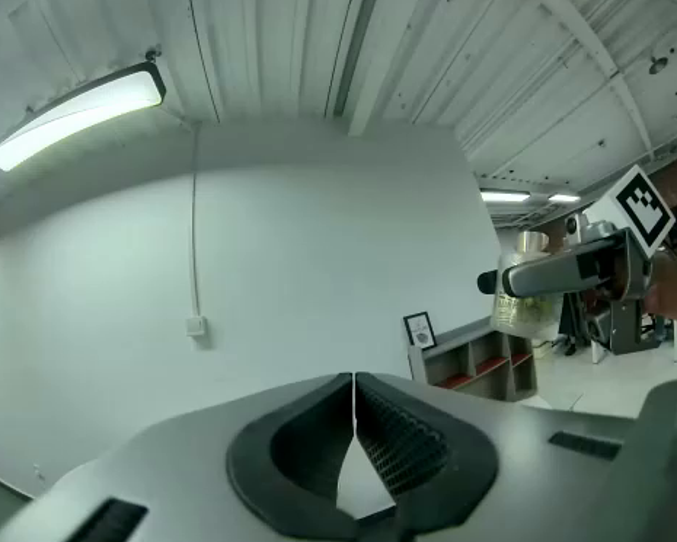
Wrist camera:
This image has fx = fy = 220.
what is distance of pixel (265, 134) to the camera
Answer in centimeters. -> 126.9
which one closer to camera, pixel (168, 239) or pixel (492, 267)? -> pixel (168, 239)
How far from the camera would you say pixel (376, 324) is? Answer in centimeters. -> 114.2
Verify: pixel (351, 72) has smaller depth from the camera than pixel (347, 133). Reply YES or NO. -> YES
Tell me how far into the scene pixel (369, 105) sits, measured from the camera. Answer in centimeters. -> 116.1
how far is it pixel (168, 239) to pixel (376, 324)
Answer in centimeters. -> 120.8
